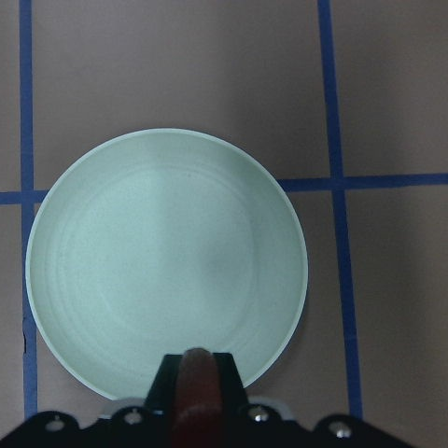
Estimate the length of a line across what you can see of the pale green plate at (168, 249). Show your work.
Actual size ≈ 19.9 cm
Edges: (26, 275), (304, 245)
Size in pixels = sqrt((304 - 26)^2 + (275 - 245)^2) = 280 px
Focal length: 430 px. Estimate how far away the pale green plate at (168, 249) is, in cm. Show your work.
Depth = focal length * actual size / size in pixels = 430 * 19.9 / 280 = 30.6 cm
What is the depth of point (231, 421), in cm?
11.7
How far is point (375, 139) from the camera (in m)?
0.338
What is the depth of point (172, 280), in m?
0.328
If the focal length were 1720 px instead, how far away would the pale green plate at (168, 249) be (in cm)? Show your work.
Depth = focal length * actual size / size in pixels = 1720 * 19.9 / 280 = 122.2 cm
